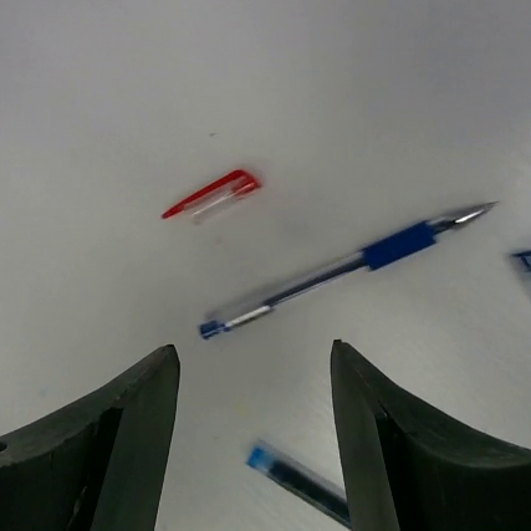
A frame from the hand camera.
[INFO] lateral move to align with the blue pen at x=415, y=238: Right 6.3 centimeters.
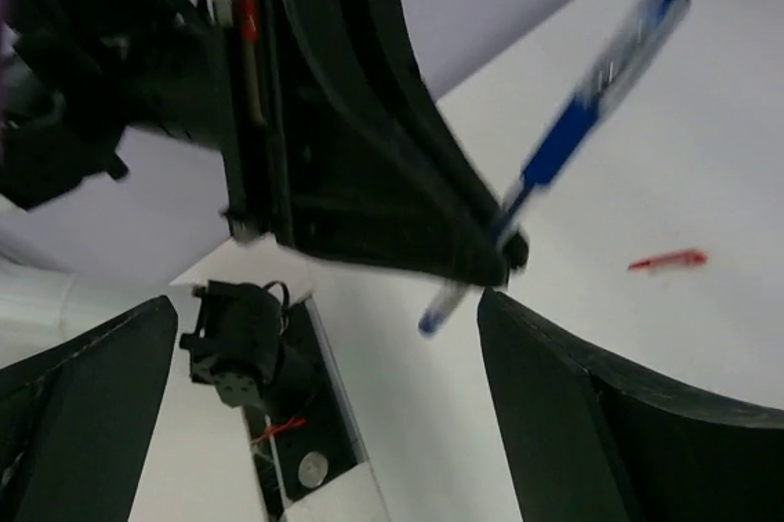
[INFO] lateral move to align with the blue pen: Right 7.8 centimeters.
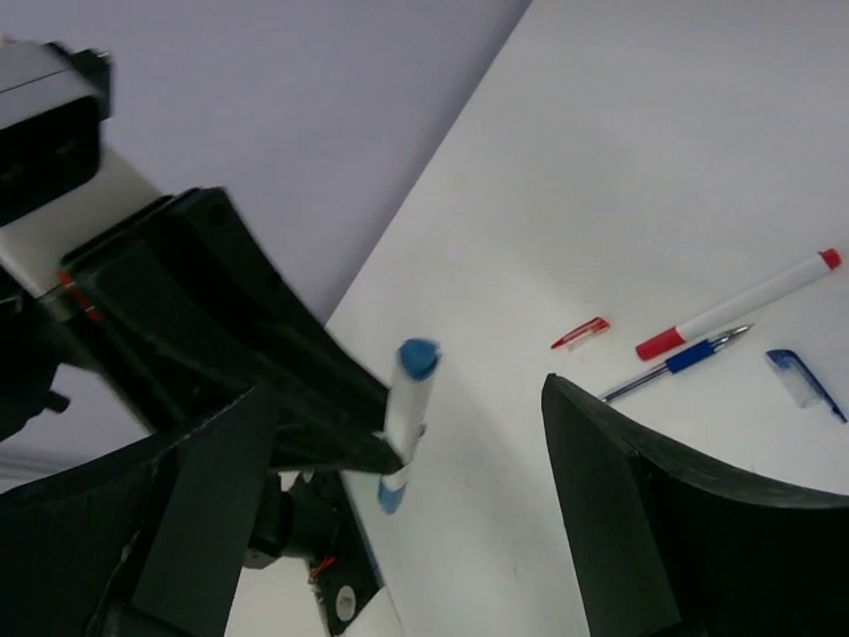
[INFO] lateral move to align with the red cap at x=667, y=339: Right 16.2 centimeters.
